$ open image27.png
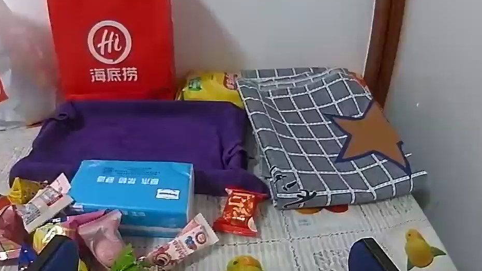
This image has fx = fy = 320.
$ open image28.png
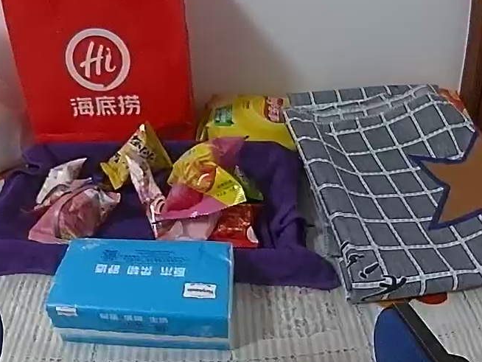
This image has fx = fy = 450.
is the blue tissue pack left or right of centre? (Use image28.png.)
Left.
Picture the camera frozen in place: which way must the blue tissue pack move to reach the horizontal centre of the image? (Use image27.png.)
Right.
